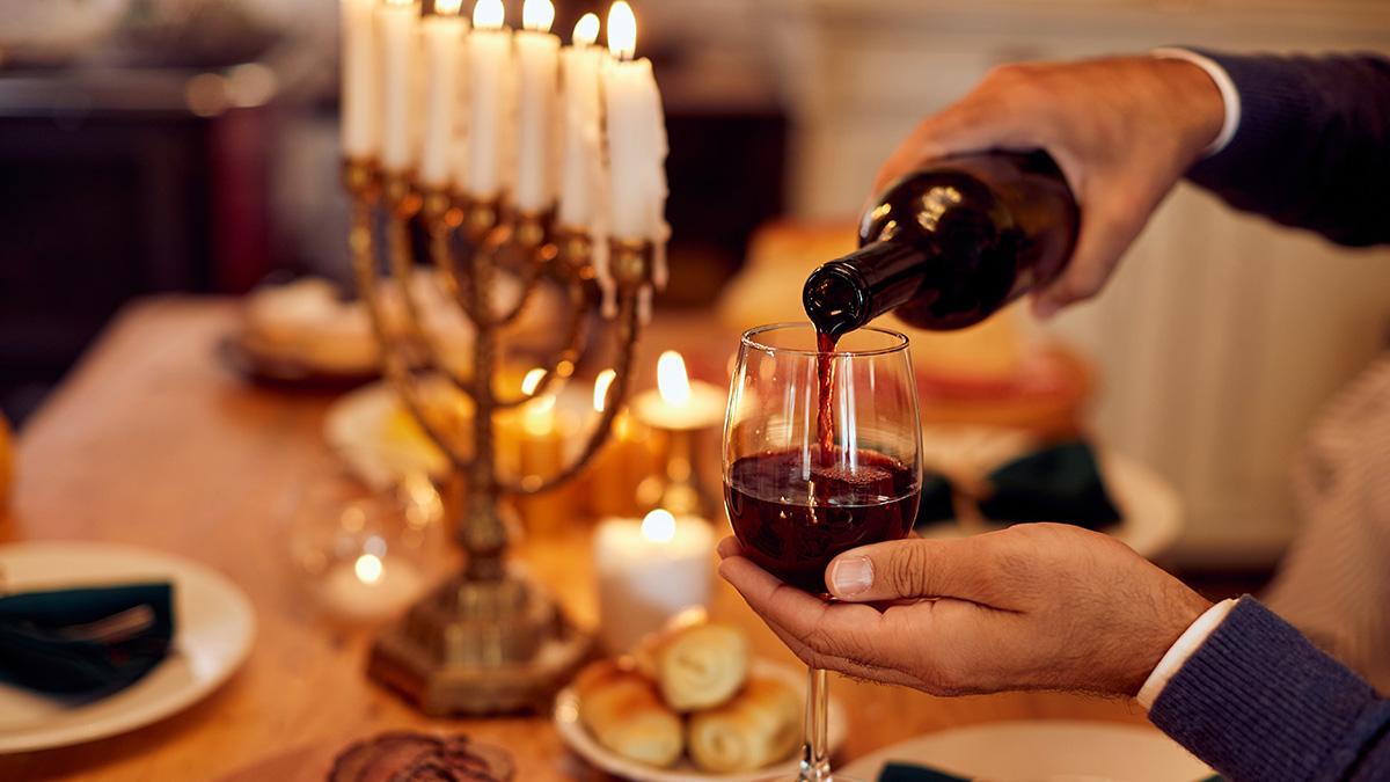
I'd like to know the width of the dark glass bottle @ x=950, y=243. Answer: 0.080 meters
Width of the wine glass please. Answer: 0.079 meters
Identify the larger of the menorah candle holder and the plate of rolls @ x=688, y=710. Answer: The menorah candle holder
In the actual world, the dark glass bottle @ x=950, y=243 is how far from the menorah candle holder @ x=485, y=599? Answer: 0.299 meters
Estimate depth: the menorah candle holder. Answer: 1.097 meters
